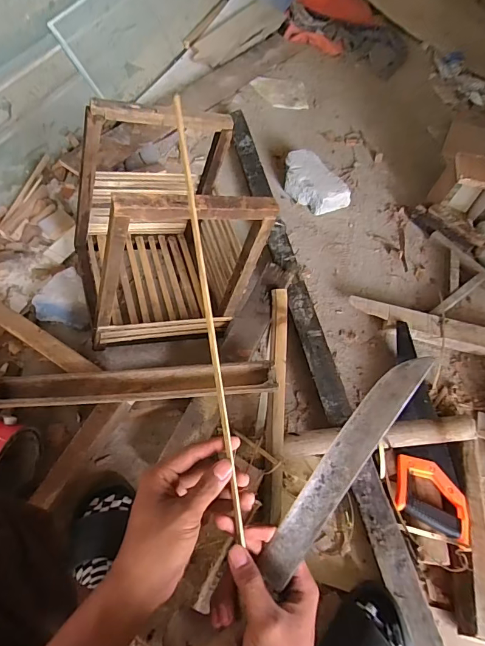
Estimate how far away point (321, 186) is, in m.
1.095
